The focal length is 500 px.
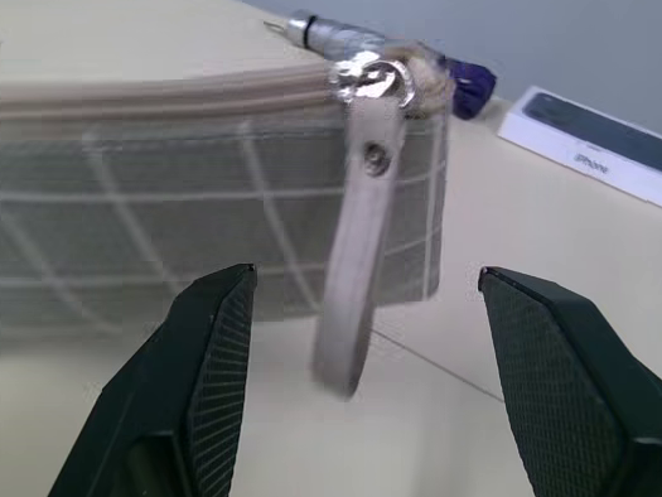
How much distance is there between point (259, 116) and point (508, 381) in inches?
3.25

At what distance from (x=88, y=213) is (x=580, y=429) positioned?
0.132m

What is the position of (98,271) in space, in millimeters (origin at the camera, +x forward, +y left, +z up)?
(162, 77, -8)

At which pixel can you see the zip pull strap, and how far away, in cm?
(351,273), 11.5 cm

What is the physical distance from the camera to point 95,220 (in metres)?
0.144

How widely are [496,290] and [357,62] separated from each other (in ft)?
0.205

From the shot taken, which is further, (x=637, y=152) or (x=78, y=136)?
(x=637, y=152)

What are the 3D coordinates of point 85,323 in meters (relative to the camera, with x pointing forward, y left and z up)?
(0.188, 0.094, -0.029)

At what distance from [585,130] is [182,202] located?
1.413 feet

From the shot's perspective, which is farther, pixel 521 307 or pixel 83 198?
pixel 83 198

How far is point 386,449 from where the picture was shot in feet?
0.739

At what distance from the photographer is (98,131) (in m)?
0.123

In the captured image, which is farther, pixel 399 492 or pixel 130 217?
pixel 399 492

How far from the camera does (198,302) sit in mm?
78

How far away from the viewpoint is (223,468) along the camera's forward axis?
0.073 m

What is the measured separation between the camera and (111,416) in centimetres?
6.0

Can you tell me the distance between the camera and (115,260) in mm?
159

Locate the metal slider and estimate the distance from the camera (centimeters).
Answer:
(373, 78), 11.9 centimeters

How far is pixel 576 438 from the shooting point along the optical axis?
6.6 cm
